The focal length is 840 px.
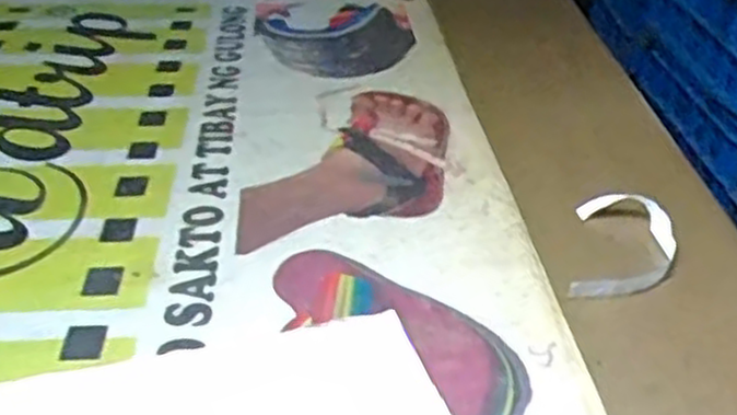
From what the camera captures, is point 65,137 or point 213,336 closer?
point 213,336

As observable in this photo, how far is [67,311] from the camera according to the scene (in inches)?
22.50

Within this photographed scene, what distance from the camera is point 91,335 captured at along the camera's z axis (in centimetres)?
55.4

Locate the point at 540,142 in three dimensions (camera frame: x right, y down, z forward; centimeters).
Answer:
(16.8, -6.3, 81.8)

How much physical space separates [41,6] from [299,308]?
74.6 cm

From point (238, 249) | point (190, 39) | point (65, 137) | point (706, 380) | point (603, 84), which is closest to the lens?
point (706, 380)

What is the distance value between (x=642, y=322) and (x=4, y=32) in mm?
828

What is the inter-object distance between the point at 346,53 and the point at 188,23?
0.723ft

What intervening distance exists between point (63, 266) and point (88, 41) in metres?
0.482

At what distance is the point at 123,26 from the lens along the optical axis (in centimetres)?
105.8

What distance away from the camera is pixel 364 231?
66.3cm

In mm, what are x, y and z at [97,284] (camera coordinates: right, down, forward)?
(-194, 55, 597)

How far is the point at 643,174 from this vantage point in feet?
2.542

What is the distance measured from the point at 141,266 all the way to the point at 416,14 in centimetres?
60.8

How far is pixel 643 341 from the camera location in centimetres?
56.1

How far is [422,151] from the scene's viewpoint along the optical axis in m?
0.784

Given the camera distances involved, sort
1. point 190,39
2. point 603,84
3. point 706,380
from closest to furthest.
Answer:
point 706,380, point 603,84, point 190,39

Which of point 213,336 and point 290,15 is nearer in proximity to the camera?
point 213,336

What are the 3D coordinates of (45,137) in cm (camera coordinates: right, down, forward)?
(-30.4, -6.6, 78.3)

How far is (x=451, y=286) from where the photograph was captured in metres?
0.601

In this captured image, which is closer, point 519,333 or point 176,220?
point 519,333

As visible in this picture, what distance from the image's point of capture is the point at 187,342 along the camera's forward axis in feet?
1.802

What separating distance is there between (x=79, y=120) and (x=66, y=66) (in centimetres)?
14.5
